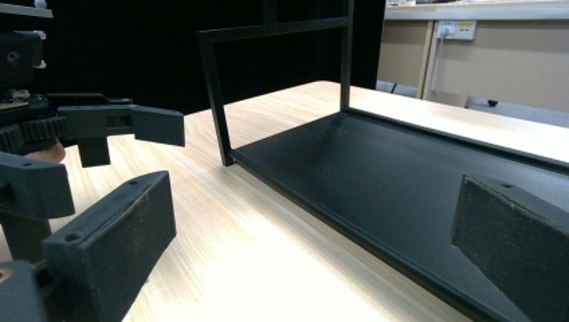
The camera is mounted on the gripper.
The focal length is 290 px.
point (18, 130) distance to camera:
16.1 cm
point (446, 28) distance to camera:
120.5 cm
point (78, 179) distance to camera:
33.2 cm
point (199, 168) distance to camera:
33.7 cm
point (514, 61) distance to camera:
111.8 cm
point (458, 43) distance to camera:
121.8 cm
